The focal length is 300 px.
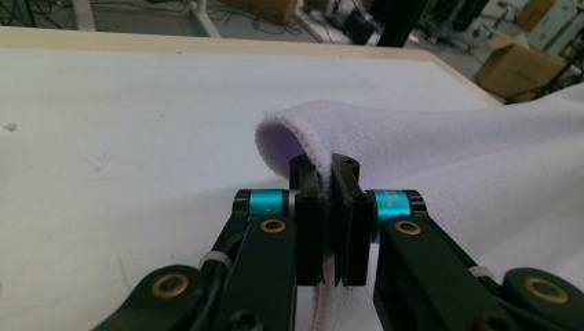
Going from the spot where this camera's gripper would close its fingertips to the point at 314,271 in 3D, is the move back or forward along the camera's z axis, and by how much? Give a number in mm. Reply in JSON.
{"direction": "back", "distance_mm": 31}

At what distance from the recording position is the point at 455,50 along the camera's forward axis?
9.479ft

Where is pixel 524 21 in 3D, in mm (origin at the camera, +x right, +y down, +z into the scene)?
(2748, -1707, 3518)

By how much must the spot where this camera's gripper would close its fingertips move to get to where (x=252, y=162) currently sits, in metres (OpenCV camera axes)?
(-0.038, -0.010, 0.099)

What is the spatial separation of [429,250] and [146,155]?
177mm

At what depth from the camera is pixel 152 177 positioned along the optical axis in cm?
17.9

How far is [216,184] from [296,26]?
2.21 meters

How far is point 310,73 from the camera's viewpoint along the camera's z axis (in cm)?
33.1

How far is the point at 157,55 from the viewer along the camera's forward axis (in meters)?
0.27

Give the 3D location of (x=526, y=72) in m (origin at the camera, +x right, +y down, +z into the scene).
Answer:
(1.749, -0.694, 2.211)

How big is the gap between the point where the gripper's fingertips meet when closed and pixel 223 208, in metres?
0.08

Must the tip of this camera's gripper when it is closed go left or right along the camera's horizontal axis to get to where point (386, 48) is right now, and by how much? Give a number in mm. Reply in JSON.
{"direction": "right", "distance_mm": 157}

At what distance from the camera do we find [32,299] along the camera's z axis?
0.12 m

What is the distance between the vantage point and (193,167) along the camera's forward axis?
0.634 ft

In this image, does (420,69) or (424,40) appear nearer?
(420,69)

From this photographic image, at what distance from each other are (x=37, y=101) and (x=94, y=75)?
0.149 feet

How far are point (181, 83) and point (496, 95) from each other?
275.5 centimetres

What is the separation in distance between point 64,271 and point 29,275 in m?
0.01

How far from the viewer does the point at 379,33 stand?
224.0cm

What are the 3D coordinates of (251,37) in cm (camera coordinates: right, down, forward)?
(-24.8, -77.0, 180.4)

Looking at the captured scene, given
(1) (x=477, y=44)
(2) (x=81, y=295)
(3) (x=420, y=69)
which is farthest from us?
(1) (x=477, y=44)

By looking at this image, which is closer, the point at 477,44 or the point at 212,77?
the point at 212,77

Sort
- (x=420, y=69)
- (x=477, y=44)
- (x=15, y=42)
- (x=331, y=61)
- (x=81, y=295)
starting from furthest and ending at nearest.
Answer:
(x=477, y=44) > (x=420, y=69) > (x=331, y=61) > (x=15, y=42) > (x=81, y=295)

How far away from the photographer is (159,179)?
7.07 inches

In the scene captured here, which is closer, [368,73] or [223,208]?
[223,208]

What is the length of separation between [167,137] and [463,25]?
153.32 inches

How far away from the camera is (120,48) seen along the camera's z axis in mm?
262
